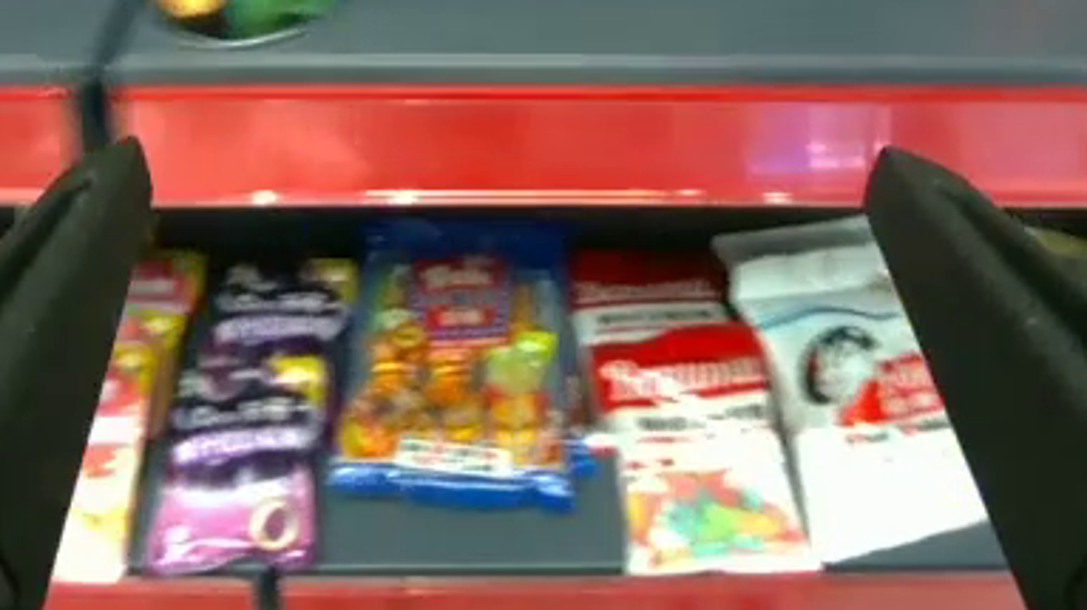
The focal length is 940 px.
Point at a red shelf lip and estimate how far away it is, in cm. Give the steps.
Position in the image: (254, 143)
Endpoints: (733, 89), (733, 205)
Span in the image = 205 - 89 = 116 px
Real span ≈ 4.0 cm
Depth = focal length · real span / span in the image = 940 · 4.0 / 116 = 32.4 cm
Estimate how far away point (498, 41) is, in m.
0.317
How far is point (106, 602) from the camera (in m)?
0.604
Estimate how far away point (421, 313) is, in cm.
69.2
